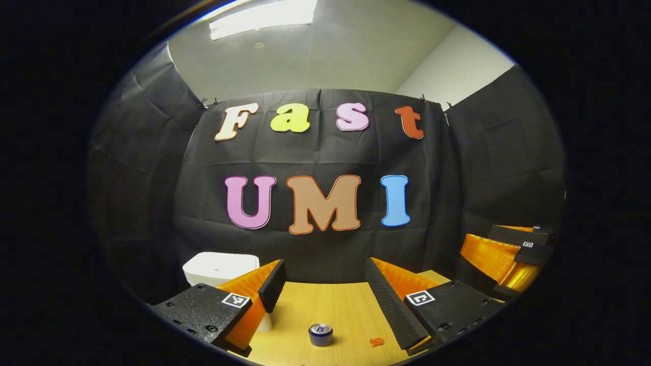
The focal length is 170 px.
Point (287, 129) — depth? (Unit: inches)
31.4
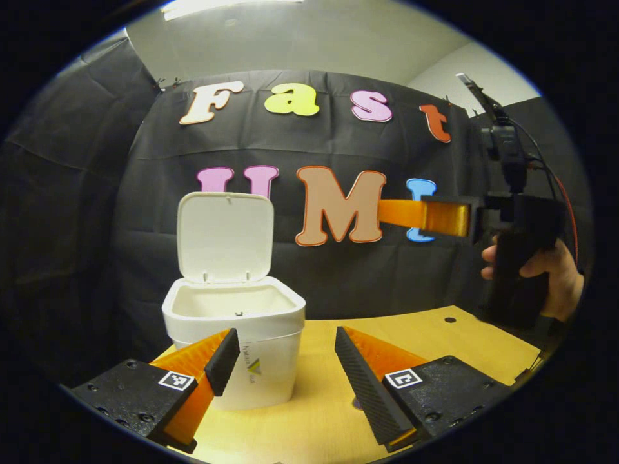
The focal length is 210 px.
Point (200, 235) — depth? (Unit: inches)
13.1
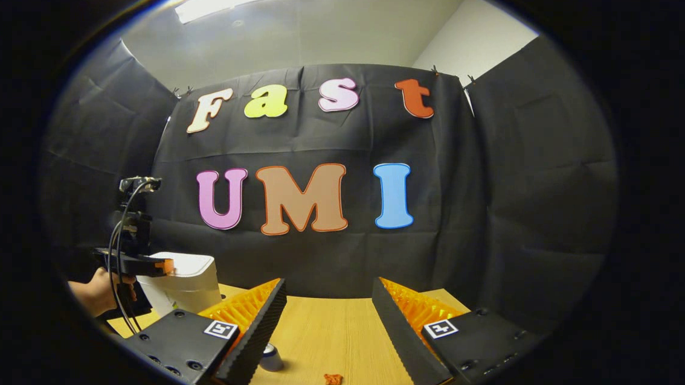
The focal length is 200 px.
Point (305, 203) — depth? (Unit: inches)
30.2
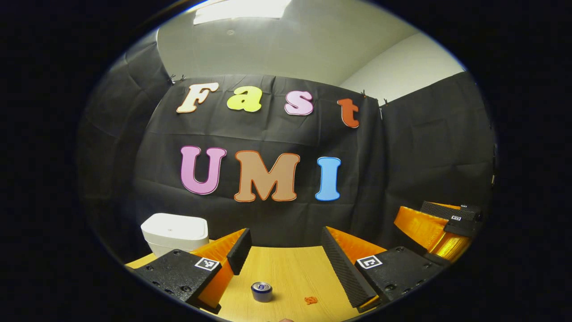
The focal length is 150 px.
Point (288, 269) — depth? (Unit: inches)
18.1
